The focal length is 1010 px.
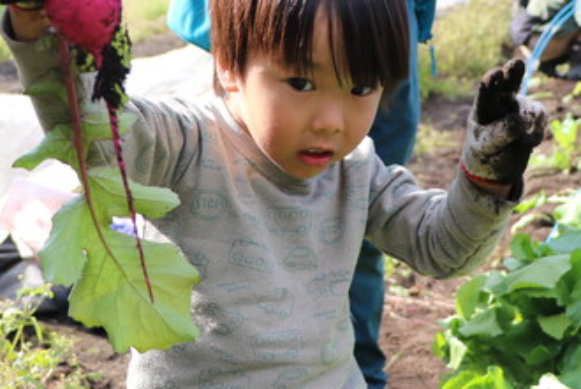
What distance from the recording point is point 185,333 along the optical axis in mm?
1029

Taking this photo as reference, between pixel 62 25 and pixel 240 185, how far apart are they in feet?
1.66

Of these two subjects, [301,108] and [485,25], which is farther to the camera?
[485,25]

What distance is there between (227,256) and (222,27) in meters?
0.29

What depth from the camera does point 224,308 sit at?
1.29m

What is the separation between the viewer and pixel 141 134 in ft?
4.00

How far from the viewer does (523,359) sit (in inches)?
87.8

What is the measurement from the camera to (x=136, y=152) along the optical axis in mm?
1227

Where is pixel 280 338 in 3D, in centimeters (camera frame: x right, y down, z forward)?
(-1, 18, 130)

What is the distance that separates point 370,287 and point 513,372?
0.38 meters

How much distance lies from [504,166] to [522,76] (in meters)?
0.14

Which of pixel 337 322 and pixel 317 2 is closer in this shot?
pixel 317 2

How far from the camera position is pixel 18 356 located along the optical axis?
2285 millimetres

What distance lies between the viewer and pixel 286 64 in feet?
3.88

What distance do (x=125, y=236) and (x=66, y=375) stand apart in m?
1.79

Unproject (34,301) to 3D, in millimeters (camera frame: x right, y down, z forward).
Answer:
(-732, 305, 2917)

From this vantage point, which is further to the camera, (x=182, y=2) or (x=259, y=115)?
(x=182, y=2)

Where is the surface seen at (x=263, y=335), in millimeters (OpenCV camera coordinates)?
(-35, 177, 1296)

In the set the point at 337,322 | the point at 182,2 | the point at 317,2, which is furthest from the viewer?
the point at 182,2

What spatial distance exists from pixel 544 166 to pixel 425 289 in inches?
63.3

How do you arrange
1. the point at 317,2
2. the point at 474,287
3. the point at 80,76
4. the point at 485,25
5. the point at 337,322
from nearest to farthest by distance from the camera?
the point at 80,76, the point at 317,2, the point at 337,322, the point at 474,287, the point at 485,25

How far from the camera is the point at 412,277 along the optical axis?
3544 millimetres

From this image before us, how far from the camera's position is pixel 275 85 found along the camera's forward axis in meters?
1.20
